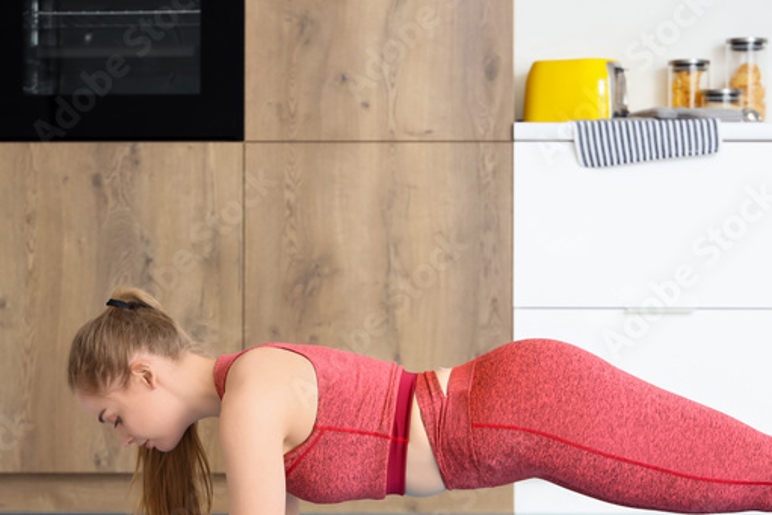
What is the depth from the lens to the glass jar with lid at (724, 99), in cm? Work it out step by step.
Opposite edges: (701, 94), (742, 94)
True size parallel to the image plane ≈ 11.6 cm
Size in pixels = 742 − 701 = 41 px
Focal length ≈ 1330 px
Distance from the camera = focal length × true size / size in pixels = 1330 × 11.6 / 41 = 376.3 cm
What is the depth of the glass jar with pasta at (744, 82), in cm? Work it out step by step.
Opposite edges: (760, 37), (759, 118)
True size parallel to the image plane ≈ 23.9 cm
Size in pixels = √((760 − 759)² + (118 − 37)²) = 81 px
Distance from the camera = focal length × true size / size in pixels = 1330 × 23.9 / 81 = 392.4 cm
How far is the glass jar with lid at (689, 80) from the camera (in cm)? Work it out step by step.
Opposite edges: (689, 58), (689, 108)
True size parallel to the image plane ≈ 14.6 cm
Size in pixels = 108 − 58 = 50 px
Distance from the camera = focal length × true size / size in pixels = 1330 × 14.6 / 50 = 388.4 cm
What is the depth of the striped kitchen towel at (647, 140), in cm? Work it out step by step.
Opposite edges: (575, 144), (719, 136)
True size parallel to the image plane ≈ 37.0 cm
Size in pixels = √((719 − 575)² + (144 − 136)²) = 144 px
Distance from the camera = focal length × true size / size in pixels = 1330 × 37.0 / 144 = 341.7 cm
